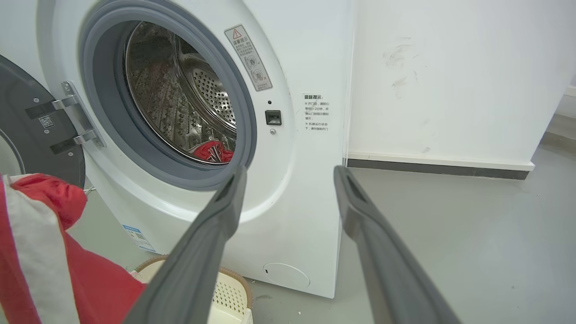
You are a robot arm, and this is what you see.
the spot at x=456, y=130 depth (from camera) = 79.5 cm.
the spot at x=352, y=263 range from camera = 62.1 cm.
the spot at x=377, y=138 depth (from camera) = 90.5 cm.
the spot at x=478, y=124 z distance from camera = 76.2 cm.
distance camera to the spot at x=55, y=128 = 39.9 cm.
